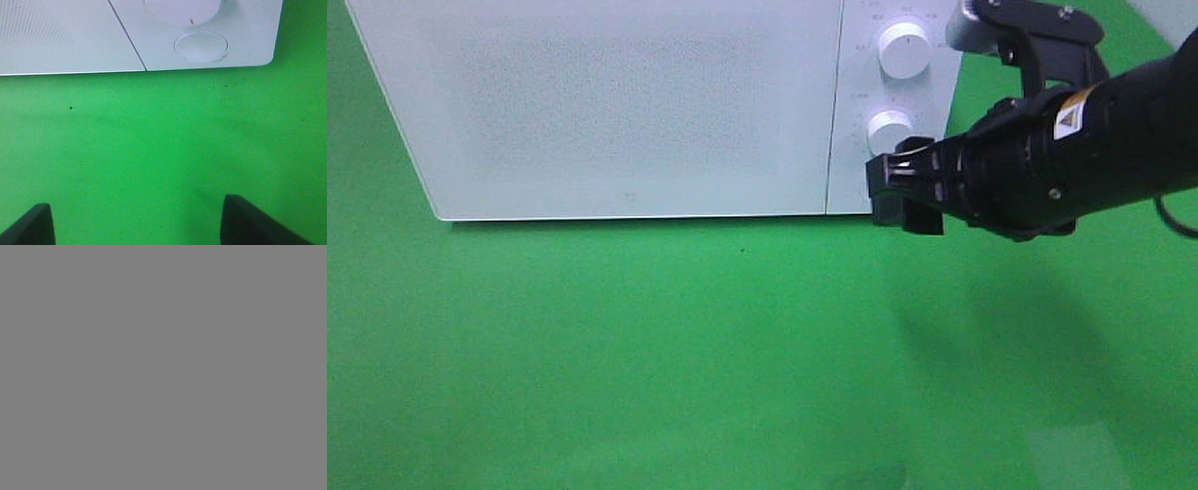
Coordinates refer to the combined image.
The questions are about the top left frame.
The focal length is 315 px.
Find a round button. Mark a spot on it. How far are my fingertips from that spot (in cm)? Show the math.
Where the fingertips would meet: pixel (130, 222), depth: about 12.0 cm
Round button: pixel (200, 47), depth: about 18.6 cm
Forward = object depth - fingertip depth = 18.6 - 12.0 = 6.6 cm
Right of the fingertips: about 4.1 cm
Down from the fingertips: about -8.6 cm
Straight-line distance = sqrt(forward^2 + right^2 + down^2) = sqrt(6.6^2 + 4.1^2 + (-8.6)^2) = 11.6 cm
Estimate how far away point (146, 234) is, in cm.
21.7
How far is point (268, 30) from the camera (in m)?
0.17
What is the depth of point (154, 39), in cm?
18.7
